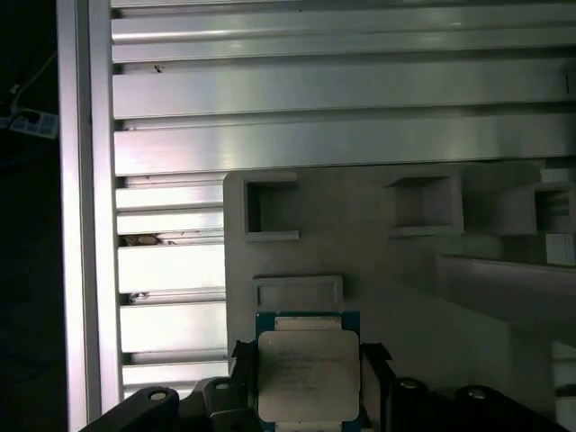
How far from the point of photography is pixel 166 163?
0.798 ft

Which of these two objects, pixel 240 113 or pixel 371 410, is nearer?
pixel 371 410

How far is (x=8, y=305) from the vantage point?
103.2cm

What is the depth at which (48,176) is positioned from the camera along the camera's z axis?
3.413 feet

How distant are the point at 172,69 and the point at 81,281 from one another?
158 millimetres

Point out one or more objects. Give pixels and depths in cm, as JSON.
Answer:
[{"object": "shallow rectangular pocket", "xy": [297, 292], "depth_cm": 22.4}, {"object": "slotted aluminium bench", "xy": [315, 145], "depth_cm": 24.5}, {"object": "grey fixture plate", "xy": [378, 244], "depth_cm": 23.7}]

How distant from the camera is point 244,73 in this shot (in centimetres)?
24.6

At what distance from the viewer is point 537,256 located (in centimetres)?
24.1

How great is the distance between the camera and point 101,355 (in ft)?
0.780

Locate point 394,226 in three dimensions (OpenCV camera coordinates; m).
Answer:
(0.071, 0.004, 0.238)

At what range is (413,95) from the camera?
0.248m

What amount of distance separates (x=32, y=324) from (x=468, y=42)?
125.5 centimetres

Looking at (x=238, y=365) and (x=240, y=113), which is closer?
(x=238, y=365)

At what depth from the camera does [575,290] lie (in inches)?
4.96

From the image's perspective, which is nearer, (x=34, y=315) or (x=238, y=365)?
(x=238, y=365)

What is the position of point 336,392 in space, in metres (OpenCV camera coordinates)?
(0.020, 0.070, 0.144)

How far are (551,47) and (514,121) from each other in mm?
62

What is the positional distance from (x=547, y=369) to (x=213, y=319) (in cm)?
22.8
